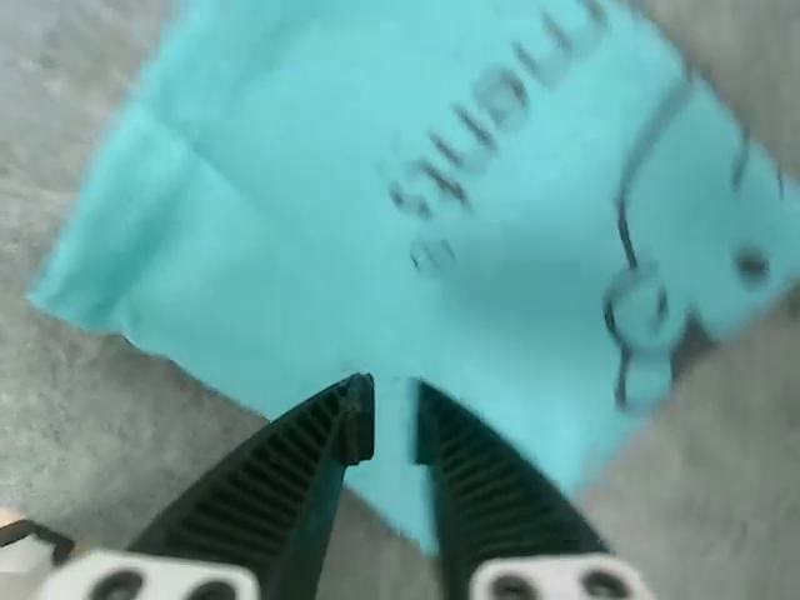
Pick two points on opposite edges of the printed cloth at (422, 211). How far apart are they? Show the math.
True span ~ 17.3 cm
Opposite edges: (161, 47), (672, 369)
Span in pixels = sqrt((672 - 161)**2 + (369 - 47)**2) = 604 px
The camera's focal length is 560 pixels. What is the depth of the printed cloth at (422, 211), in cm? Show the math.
Distance = focal length * true span / span in pixels = 560 * 17.3 / 604 = 16.0 cm
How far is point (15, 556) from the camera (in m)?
0.196
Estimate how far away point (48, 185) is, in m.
0.163
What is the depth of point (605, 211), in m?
0.160
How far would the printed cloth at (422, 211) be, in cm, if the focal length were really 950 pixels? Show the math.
Distance = focal length * true span / span in pixels = 950 * 17.3 / 604 = 27.2 cm
